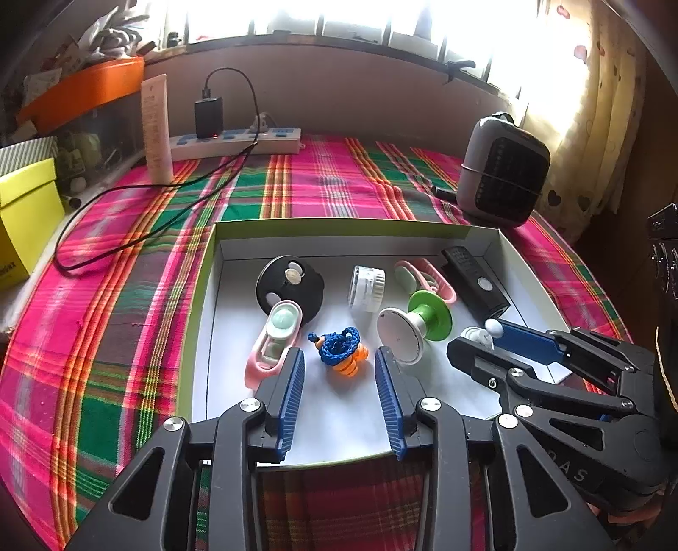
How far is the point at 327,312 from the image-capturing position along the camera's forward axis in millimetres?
164

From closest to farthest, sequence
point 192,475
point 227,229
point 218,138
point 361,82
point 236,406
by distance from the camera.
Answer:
1. point 192,475
2. point 236,406
3. point 227,229
4. point 218,138
5. point 361,82

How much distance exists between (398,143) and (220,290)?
0.502 meters

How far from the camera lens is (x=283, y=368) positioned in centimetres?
9.9

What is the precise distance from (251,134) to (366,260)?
311 mm

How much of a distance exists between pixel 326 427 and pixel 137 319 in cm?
14.0

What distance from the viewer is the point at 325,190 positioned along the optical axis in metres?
0.277

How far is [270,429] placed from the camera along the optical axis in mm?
72

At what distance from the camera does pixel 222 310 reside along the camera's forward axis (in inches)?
6.01

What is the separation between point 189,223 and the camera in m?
0.211

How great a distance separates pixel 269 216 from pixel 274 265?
97mm

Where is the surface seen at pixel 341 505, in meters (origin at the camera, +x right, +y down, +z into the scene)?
(0.001, 0.101, 0.090)

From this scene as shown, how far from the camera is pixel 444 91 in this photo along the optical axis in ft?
1.431

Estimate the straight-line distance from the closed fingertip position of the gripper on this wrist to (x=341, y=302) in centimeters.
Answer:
4.7

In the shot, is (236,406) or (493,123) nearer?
(236,406)

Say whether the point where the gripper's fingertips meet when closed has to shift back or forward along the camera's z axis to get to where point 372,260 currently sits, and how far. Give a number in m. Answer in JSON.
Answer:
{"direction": "forward", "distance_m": 0.071}

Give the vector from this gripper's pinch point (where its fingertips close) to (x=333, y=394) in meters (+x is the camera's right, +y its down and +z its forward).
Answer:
(-0.003, 0.021, -0.002)

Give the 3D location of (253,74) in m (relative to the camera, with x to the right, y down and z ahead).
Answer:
(-0.168, -0.418, 0.365)

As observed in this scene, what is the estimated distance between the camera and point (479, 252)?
0.738ft

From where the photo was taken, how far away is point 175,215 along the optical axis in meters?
0.218

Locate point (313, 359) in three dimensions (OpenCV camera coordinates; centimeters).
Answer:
(-1.4, 4.0, 14.1)

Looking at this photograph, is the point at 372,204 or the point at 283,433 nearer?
the point at 283,433

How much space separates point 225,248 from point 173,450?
147 mm

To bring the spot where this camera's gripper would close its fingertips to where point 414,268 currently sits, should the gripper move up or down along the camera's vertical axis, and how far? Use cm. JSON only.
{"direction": "up", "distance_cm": 4.9}

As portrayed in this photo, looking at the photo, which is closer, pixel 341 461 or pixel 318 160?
pixel 341 461

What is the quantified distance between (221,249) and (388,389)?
14.7 cm

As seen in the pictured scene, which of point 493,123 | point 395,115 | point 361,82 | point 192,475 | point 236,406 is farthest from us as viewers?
point 395,115
